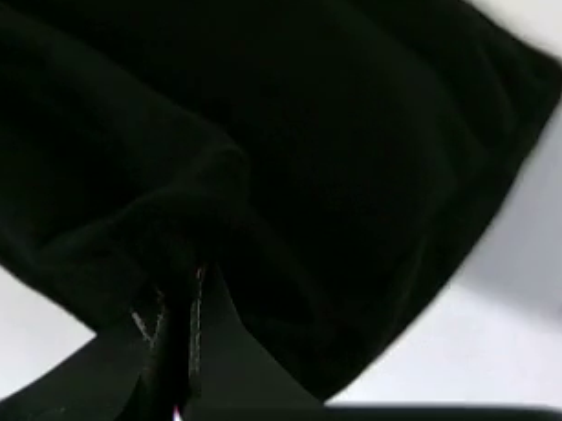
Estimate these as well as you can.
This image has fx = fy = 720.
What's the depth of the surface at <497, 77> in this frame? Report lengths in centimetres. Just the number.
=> 36.0
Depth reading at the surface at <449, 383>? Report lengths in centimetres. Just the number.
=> 39.2
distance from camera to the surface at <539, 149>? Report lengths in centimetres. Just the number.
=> 37.3
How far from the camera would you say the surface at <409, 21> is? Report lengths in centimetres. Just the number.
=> 36.9
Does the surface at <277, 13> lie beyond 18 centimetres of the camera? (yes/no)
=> yes
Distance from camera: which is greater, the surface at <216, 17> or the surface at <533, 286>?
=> surface at <533, 286>
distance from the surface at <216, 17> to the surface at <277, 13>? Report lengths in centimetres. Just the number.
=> 3.0
